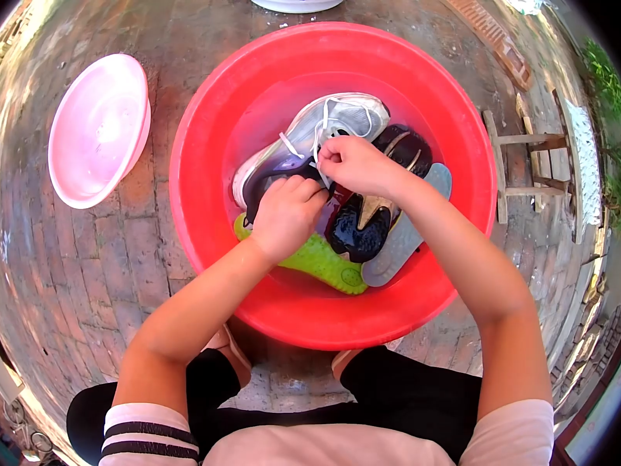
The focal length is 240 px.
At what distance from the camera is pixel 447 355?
0.614 meters

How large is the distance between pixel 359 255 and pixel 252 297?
18.9cm

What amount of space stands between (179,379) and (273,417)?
0.327m

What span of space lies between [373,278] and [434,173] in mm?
243

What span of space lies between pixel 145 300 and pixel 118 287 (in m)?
0.097

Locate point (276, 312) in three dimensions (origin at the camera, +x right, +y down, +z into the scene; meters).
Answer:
(-0.052, 0.124, 0.358)

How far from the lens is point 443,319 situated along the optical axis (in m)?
0.590

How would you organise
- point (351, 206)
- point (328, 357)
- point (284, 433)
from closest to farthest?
point (284, 433) → point (351, 206) → point (328, 357)

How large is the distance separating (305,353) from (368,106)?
0.568 m

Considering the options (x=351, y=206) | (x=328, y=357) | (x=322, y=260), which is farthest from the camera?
(x=328, y=357)

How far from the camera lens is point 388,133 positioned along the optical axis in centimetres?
40.2

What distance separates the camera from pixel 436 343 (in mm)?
597

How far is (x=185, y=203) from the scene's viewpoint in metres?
0.300

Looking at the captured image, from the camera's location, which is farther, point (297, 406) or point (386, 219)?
point (297, 406)

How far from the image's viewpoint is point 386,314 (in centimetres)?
37.7

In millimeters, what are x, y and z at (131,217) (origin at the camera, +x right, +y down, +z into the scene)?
(-440, -42, 468)

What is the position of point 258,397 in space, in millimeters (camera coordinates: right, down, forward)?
(-150, 502, 587)

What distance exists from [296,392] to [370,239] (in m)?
0.524

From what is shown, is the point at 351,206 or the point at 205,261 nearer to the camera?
the point at 205,261

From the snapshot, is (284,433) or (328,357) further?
(328,357)

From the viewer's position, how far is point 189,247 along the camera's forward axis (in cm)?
30.8

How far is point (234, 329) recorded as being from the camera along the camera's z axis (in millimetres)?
533

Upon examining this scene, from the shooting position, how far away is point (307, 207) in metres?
0.295
